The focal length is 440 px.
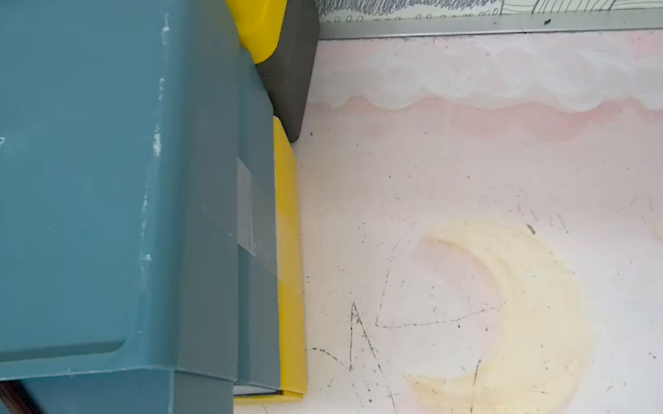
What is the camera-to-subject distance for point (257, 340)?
0.783ft

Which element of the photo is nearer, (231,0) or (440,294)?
(231,0)

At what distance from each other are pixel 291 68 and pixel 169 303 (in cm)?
25.4

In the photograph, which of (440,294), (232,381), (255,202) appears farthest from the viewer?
(440,294)

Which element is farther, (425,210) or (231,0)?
(425,210)

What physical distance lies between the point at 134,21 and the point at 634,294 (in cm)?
37.1

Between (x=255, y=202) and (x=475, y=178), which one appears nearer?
(x=255, y=202)

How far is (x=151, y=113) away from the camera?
0.601 feet

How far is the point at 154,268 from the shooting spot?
0.509 ft

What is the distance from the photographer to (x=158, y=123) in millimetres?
181

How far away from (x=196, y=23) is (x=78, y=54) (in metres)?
0.058

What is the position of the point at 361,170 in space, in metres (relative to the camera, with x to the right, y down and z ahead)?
(0.027, -0.032, 0.415)

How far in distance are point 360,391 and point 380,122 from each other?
0.233m

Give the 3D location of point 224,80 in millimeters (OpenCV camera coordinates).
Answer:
(-61, -66, 244)

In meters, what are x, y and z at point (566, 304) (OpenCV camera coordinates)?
(0.177, 0.070, 0.338)

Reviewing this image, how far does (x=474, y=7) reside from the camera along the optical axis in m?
0.471

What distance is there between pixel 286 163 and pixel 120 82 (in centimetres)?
19.5

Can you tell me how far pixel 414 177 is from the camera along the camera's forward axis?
0.402 metres

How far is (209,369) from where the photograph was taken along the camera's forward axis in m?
0.173

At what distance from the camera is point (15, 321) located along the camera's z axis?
156mm

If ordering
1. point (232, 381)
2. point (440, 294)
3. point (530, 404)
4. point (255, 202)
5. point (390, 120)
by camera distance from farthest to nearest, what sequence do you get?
point (390, 120)
point (440, 294)
point (530, 404)
point (255, 202)
point (232, 381)

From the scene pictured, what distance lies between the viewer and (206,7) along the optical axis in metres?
0.230

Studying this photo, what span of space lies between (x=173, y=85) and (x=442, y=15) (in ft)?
1.234
